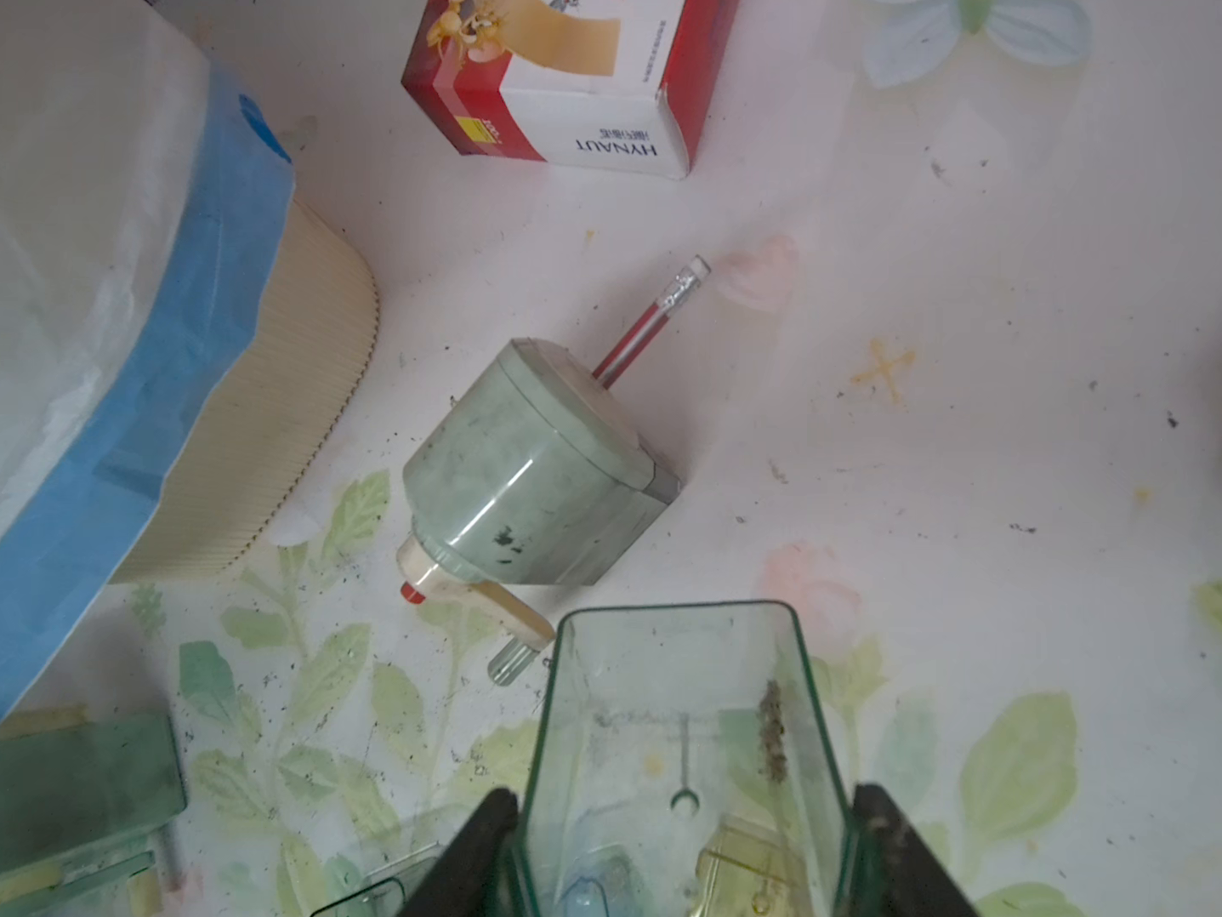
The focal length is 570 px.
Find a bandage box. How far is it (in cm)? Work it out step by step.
Position in the image: (565, 55)
Endpoints: (418, 31), (718, 65)
Span in pixels = √((718 − 418)² + (65 − 31)²) = 302 px
Physical span ≈ 13.8 cm
Distance = focal length × physical span / span in pixels = 570 × 13.8 / 302 = 26.0 cm
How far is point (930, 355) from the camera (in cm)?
22.5
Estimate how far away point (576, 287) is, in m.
0.27
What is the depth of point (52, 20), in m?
0.15
